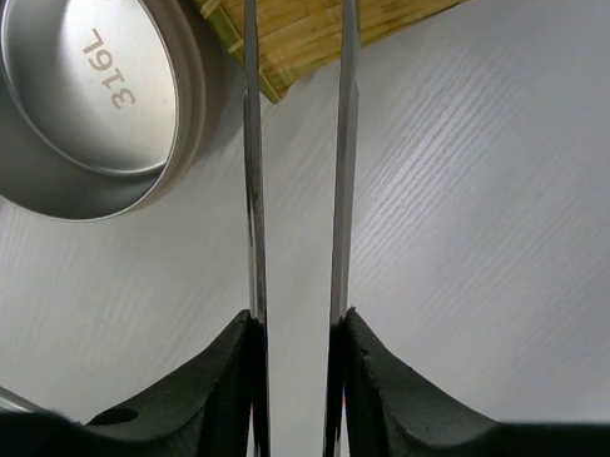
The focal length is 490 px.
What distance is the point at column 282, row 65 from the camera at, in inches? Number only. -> 7.7
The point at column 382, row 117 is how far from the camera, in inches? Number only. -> 8.9
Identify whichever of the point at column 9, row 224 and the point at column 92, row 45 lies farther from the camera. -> point at column 9, row 224
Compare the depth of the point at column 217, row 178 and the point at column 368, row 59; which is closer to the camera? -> point at column 368, row 59
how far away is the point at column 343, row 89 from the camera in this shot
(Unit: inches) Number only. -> 8.8
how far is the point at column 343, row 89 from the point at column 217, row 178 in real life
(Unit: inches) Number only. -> 3.0
